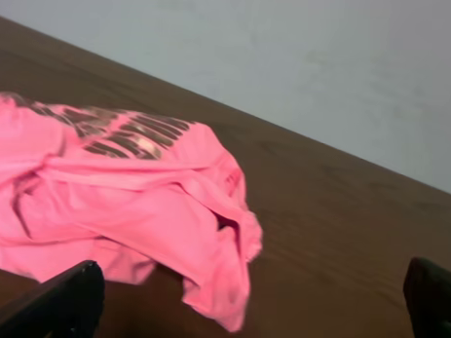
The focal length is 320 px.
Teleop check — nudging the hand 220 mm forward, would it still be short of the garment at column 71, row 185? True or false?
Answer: false
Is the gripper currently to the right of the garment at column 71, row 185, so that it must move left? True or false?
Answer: true
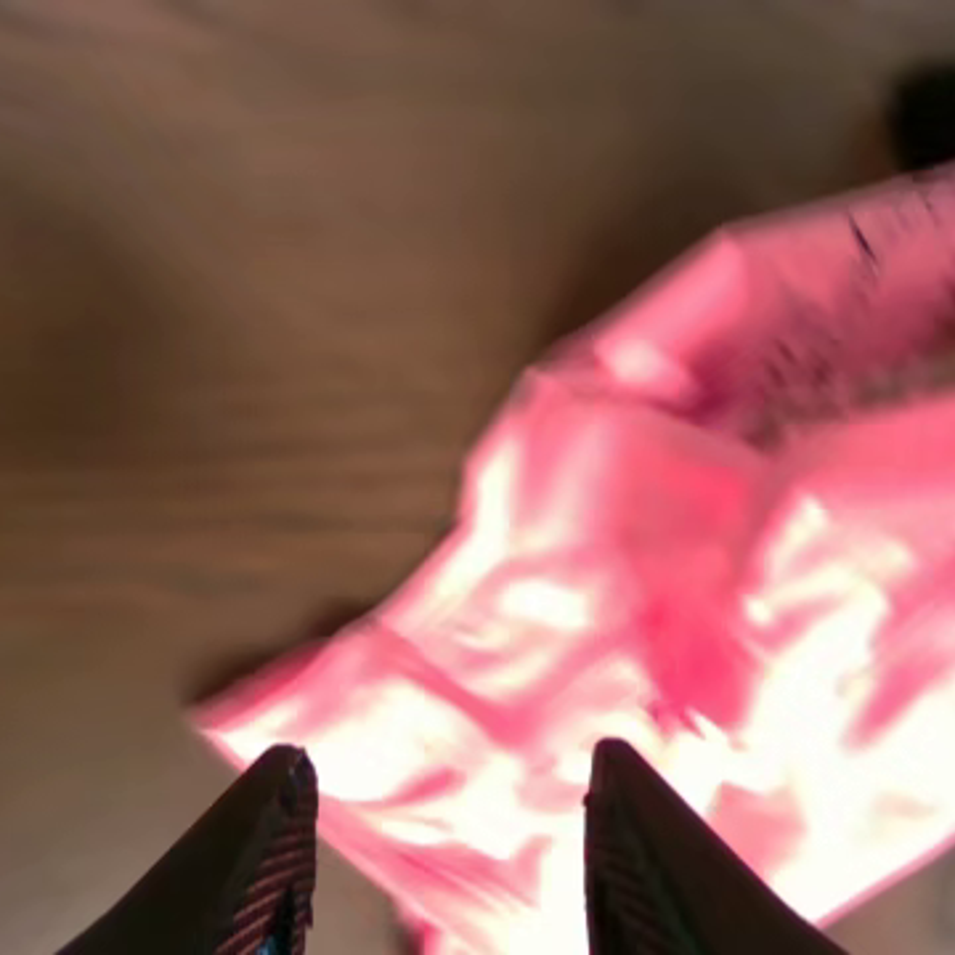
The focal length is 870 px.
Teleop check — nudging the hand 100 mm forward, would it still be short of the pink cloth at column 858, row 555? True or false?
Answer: true
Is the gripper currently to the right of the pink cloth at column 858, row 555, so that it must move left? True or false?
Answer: false
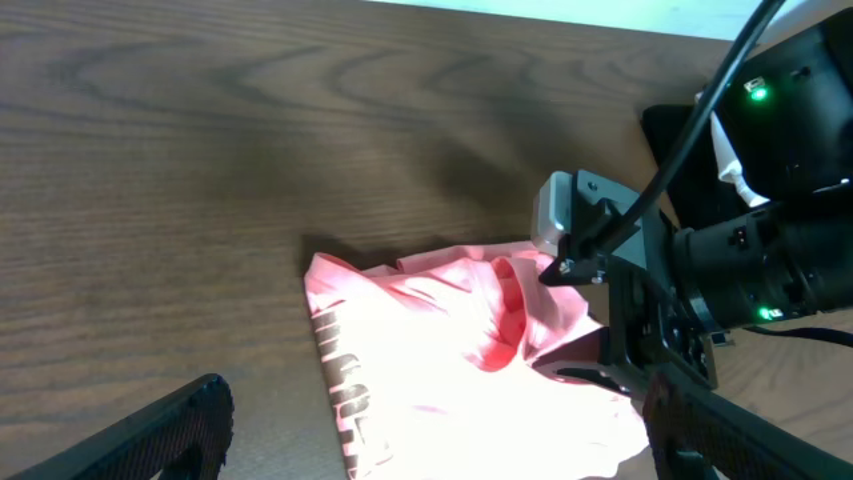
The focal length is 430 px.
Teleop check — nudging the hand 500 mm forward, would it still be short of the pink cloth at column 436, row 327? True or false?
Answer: false
